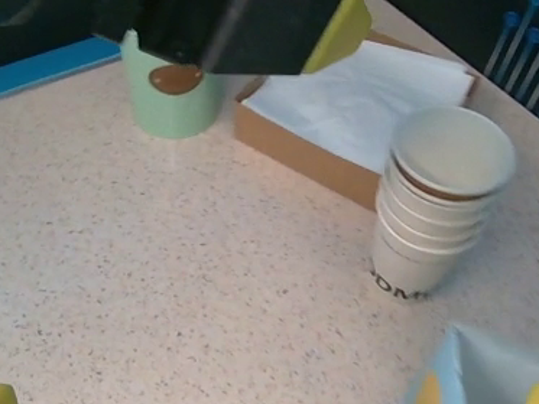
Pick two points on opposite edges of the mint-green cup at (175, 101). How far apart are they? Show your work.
Real size ≈ 11.1 cm
Edge pixels: (126, 74), (213, 122)
Size in the image = √((213 − 126)² + (122 − 74)²) = 99 px
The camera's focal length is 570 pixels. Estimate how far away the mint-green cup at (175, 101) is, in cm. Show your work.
Depth = focal length × real size ÷ size in the image = 570 × 11.1 ÷ 99 = 63.9 cm
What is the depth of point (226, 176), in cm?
61.8
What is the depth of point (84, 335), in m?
0.50
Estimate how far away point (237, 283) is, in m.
0.54
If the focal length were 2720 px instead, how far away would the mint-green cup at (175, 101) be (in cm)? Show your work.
Depth = focal length × real size ÷ size in the image = 2720 × 11.1 ÷ 99 = 305.0 cm
